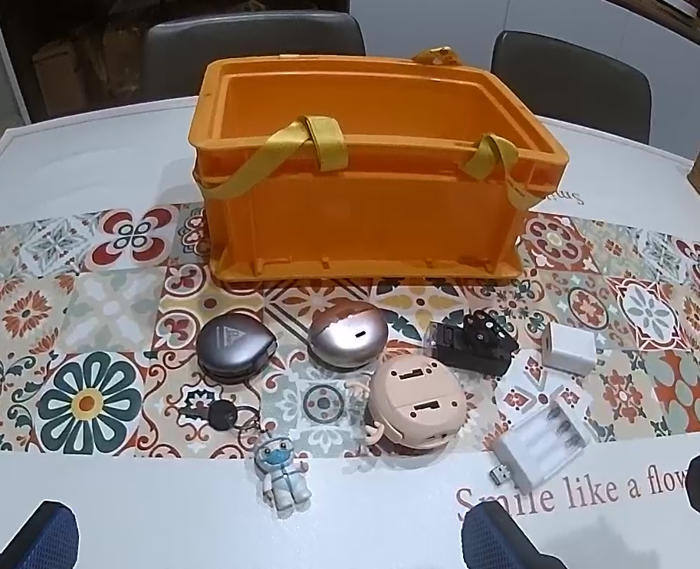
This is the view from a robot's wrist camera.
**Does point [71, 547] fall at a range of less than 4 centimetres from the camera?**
no

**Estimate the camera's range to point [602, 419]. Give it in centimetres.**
35.5 centimetres

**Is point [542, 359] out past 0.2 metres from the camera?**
yes

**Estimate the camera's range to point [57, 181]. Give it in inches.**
20.5 inches

